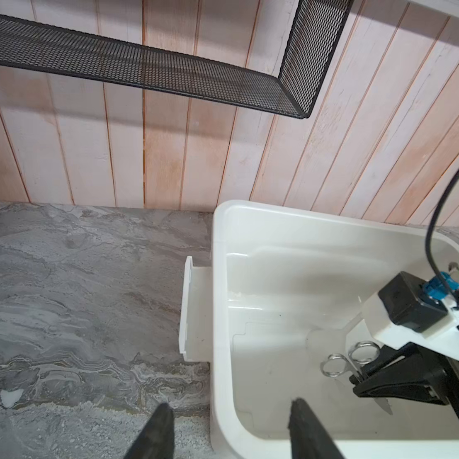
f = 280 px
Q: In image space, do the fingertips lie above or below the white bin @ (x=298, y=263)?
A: below
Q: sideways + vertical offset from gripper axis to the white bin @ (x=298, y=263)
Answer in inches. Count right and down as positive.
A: 3.8, 3.6
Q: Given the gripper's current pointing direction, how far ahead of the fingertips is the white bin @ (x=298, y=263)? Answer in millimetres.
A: 275
